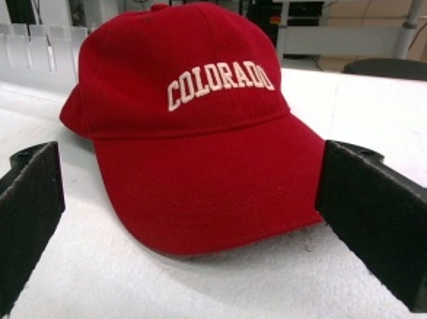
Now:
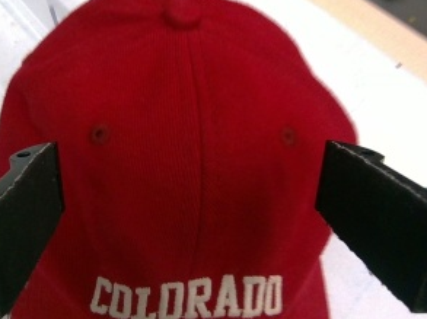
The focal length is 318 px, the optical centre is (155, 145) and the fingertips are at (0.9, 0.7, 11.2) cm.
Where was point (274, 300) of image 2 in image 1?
[267, 81]
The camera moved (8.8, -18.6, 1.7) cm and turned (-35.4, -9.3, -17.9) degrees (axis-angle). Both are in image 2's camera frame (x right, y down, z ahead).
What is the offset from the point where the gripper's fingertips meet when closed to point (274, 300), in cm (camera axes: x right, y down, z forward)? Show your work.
In image 1: (267, 81)
Lens distortion: small
With the camera's turn undone = (267, 81) rotated by (35.4, 9.3, 17.9) degrees = (452, -132)
Parallax in y = -132 - 300 = -432 px
Pixels from centre = -132 - 145 = -277 px
Depth = (focal length * move down - pixels from centre * move ahead) / parallax = (318 * (-18.6) - (-277) * 1.7) / (-432) = (-5914.8 - (-470.9)) / (-432) = -5443.9 / (-432) = 12.6 cm
Right of the camera = (x - centre x) * depth / focal length = (274 - 155) * 12.6 / 318 = 4.7 cm
Down from the camera = (y - centre y) * depth / focal length = (300 - 145) * 12.6 / 318 = 6.1 cm
Offset = (right, down, depth) - fingertips = (4.7, 6.1, 12.6) - (0.9, 0.7, 11.2) = (3.8, 5.4, 1.4) cm
Between the fingers? no
